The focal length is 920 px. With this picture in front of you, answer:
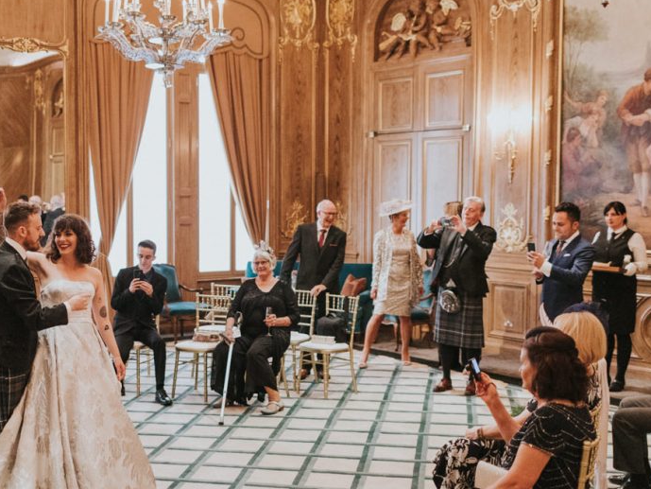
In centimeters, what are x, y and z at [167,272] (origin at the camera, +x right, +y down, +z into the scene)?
(-163, 29, 941)

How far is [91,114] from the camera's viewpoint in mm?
9266

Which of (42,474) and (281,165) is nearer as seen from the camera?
(42,474)

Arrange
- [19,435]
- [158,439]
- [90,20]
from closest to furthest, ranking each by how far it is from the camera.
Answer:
[19,435], [158,439], [90,20]

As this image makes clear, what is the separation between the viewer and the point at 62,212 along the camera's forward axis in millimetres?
8839

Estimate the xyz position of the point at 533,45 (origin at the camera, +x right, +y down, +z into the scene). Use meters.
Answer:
(1.90, -1.81, 8.60)

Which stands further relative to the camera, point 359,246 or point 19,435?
point 359,246

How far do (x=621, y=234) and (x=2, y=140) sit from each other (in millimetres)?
5751

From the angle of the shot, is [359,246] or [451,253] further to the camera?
[359,246]

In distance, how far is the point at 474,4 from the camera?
30.2ft

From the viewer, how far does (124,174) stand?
9.49 metres

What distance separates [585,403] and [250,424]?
137 inches

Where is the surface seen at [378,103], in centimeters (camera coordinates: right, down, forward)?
(58, -156, 1027)

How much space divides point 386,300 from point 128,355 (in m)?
2.27

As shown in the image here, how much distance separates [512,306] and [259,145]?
3.44m

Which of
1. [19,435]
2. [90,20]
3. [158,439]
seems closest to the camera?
[19,435]

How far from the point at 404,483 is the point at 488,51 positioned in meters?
5.27

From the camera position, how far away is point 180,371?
8052 millimetres

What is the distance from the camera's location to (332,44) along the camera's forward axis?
34.9 ft

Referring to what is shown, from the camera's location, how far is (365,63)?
10349mm

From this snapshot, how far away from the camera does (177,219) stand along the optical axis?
9999 millimetres

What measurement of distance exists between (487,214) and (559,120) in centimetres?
116

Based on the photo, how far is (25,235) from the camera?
4.21 metres
